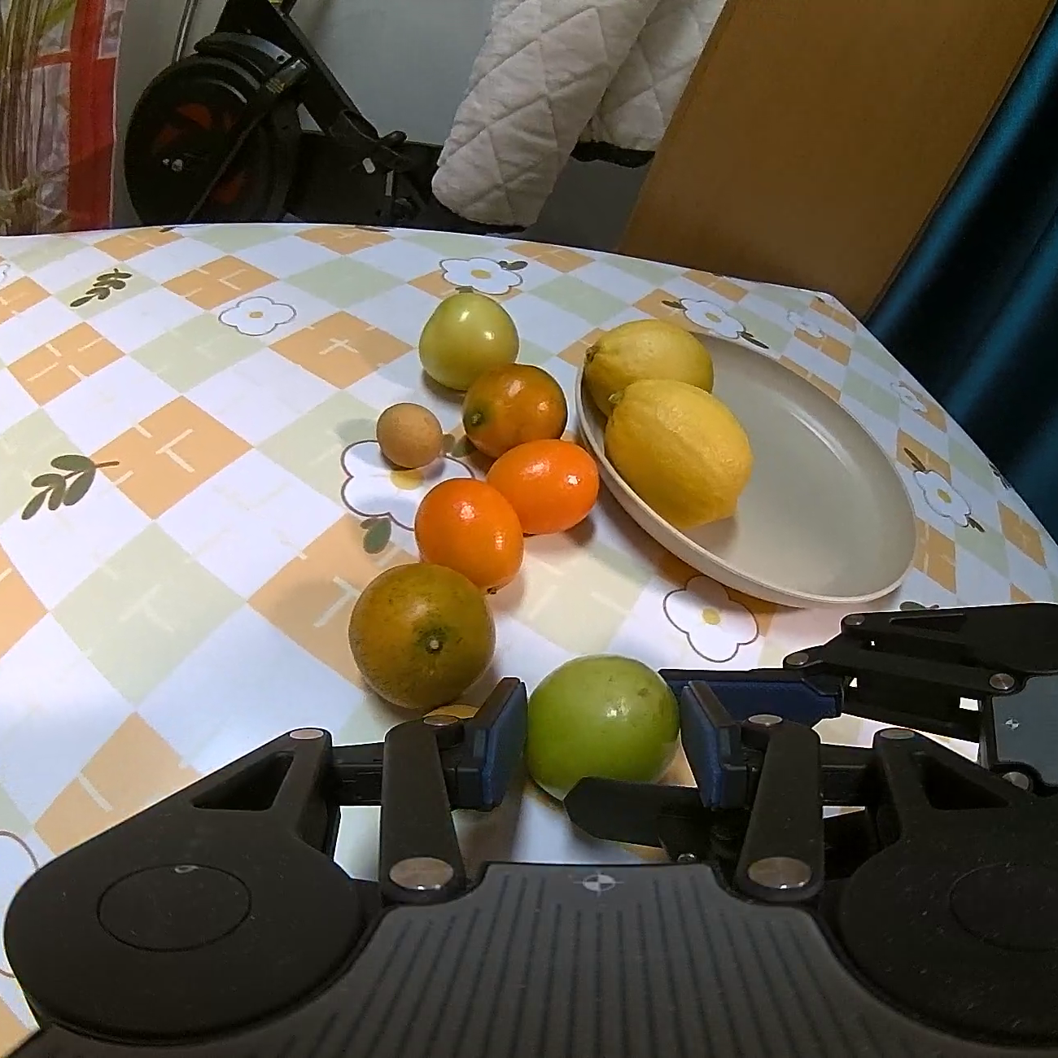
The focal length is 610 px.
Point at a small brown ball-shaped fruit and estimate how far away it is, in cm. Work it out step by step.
Location: (409, 436)
Edges: (379, 447), (441, 424)
Span in the image = √((441 − 379)² + (447 − 424)²) = 66 px
Physical span ≈ 2.6 cm
Depth = focal length × physical span / span in the image = 610 × 2.6 / 66 = 24.0 cm
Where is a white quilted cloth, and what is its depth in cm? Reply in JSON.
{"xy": [550, 107], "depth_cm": 59.9}
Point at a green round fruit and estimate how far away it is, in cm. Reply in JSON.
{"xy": [603, 725], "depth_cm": 15.1}
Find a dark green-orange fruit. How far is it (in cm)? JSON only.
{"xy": [421, 636], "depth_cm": 15.4}
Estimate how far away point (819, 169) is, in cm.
53.2
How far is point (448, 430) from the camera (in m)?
0.26
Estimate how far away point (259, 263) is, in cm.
30.3
